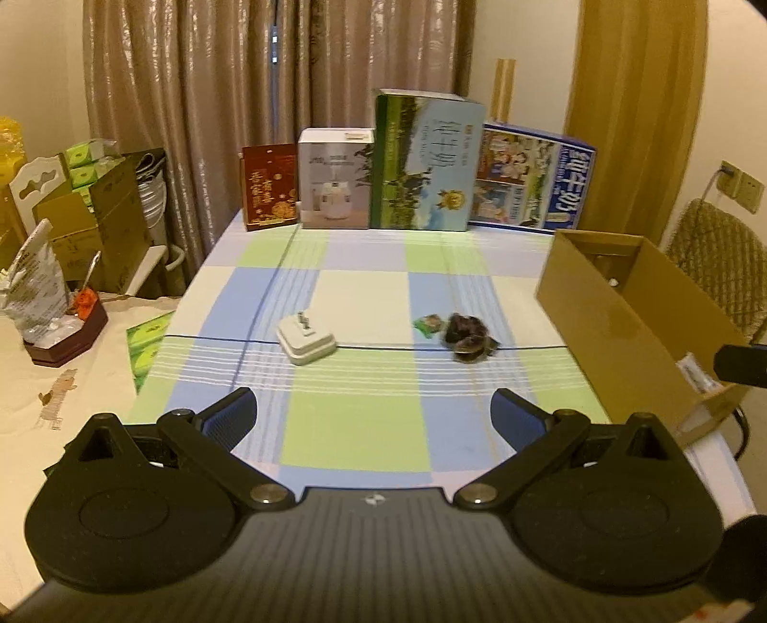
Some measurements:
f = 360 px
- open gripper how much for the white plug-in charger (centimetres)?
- 5.8 centimeters
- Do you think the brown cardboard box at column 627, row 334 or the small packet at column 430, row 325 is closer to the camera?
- the brown cardboard box
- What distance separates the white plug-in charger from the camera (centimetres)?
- 42.9 centimeters
